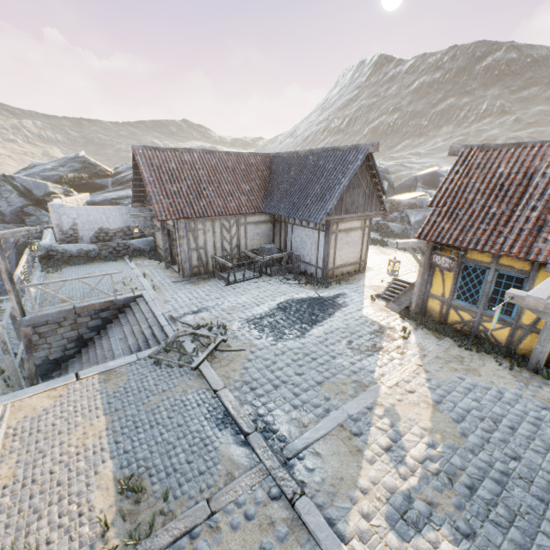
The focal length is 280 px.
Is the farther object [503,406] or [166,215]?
[166,215]

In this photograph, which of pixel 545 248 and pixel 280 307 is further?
pixel 280 307

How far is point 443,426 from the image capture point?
5688 millimetres

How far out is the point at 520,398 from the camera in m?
6.44

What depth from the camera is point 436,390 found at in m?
6.64

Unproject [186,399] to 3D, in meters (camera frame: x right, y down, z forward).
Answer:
(-2.03, 2.87, 6.35)

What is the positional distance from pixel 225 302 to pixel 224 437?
6.05 m

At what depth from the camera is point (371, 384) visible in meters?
6.81

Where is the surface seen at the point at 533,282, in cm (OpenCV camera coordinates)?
(674, 19, 718)

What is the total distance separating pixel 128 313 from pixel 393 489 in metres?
10.6

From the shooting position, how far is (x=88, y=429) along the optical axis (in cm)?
558

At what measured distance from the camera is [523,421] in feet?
19.1

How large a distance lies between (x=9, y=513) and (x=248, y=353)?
17.0ft

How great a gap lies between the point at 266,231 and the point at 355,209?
4.90 m

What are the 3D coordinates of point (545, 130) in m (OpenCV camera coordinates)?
(57.31, -30.71, 58.31)

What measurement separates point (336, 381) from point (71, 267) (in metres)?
15.1

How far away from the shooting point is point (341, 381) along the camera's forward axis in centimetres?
689

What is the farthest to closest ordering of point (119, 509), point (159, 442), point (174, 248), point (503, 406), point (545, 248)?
point (174, 248) → point (545, 248) → point (503, 406) → point (159, 442) → point (119, 509)

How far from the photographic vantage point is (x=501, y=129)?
63531 mm

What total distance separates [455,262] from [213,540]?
8463 mm

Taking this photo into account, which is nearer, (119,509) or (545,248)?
(119,509)

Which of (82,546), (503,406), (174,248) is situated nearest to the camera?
(82,546)

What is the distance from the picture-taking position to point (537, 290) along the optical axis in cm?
500
